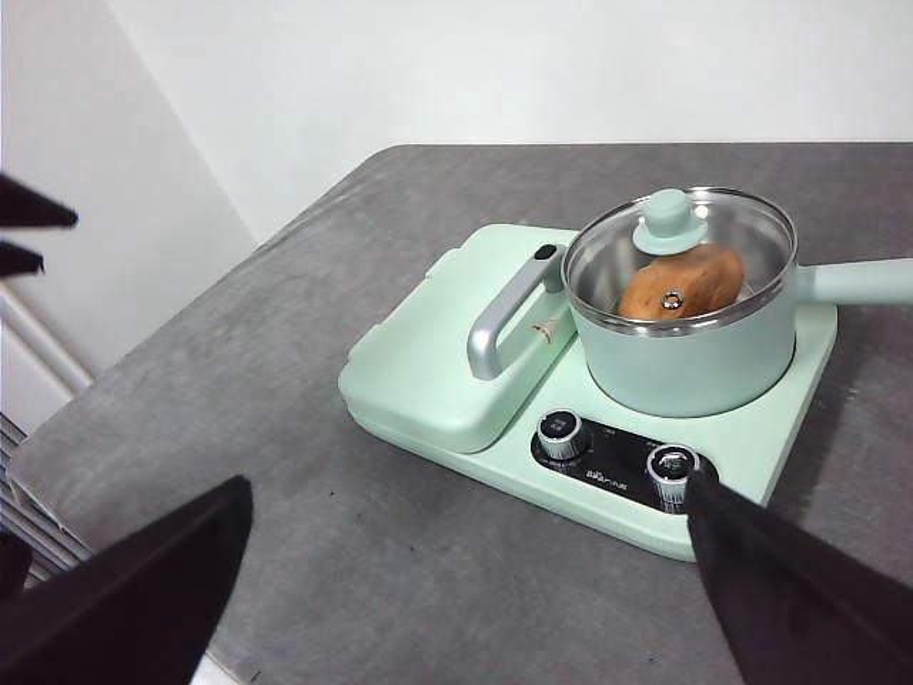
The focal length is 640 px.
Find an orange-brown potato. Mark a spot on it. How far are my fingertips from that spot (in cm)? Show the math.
Where the fingertips would meet: at (473, 494), depth: about 12.3 cm
Orange-brown potato: at (708, 274), depth: about 43.7 cm
Forward = object depth - fingertip depth = 43.7 - 12.3 = 31.4 cm
Right of the fingertips: about 16.2 cm
Down from the fingertips: about -7.4 cm
Total distance = sqrt(forward^2 + right^2 + down^2) = sqrt(31.4^2 + 16.2^2 + (-7.4)^2) = 36.1 cm
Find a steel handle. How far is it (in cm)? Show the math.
Position in the image: (544, 267)
Edge pixels: (471, 370), (561, 245)
Apparent size = sqrt((561 - 471)^2 + (370 - 245)^2) = 154 px
Real size: about 13.1 cm
Depth = focal length * real size / apparent size = 640 * 13.1 / 154 = 54.4 cm
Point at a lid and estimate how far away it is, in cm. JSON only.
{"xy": [666, 221], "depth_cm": 42.2}
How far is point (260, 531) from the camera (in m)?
0.581
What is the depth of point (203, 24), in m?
1.254
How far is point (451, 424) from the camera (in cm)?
48.4
